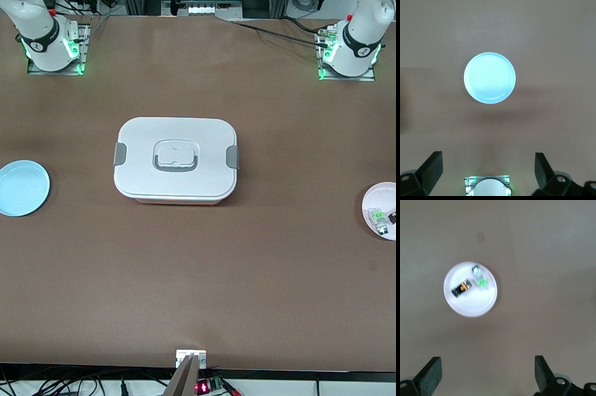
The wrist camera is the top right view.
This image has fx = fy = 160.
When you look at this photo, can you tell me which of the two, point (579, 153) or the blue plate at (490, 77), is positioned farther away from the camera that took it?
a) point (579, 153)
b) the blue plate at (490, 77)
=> a
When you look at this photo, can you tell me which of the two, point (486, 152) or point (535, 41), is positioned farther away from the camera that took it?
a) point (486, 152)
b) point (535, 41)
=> a
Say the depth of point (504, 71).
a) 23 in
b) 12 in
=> a
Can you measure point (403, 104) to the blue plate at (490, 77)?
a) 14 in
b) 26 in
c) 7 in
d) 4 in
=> a
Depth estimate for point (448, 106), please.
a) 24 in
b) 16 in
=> a
